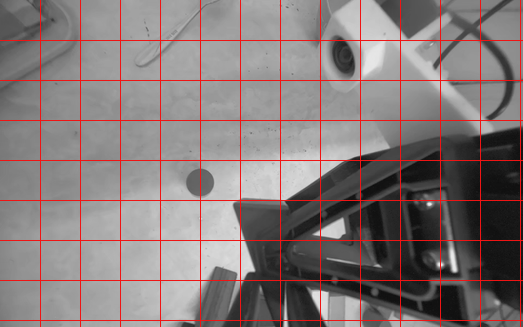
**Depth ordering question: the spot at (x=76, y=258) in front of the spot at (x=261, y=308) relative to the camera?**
Nope.

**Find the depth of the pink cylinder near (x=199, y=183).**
20.6 centimetres.

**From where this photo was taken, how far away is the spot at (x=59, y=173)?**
18.9 centimetres.

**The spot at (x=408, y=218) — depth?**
6.4 centimetres.

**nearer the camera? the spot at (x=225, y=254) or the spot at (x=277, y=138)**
The spot at (x=225, y=254).

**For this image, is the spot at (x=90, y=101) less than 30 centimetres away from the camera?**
Yep.

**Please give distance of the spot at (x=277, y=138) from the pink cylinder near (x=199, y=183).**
13.7 centimetres.

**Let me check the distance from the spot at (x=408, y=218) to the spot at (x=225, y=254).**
21.3 centimetres.

